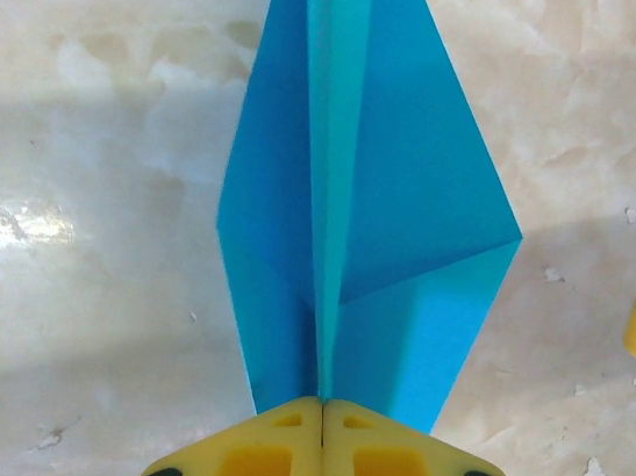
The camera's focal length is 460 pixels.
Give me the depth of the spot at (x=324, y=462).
About 2.6 inches from the camera.
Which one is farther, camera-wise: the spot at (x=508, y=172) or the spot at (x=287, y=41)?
The spot at (x=508, y=172), by depth.
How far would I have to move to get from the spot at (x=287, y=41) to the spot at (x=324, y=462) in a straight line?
It comes to 4.0 inches.
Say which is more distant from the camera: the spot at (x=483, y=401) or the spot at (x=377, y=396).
The spot at (x=483, y=401) is the farther one.
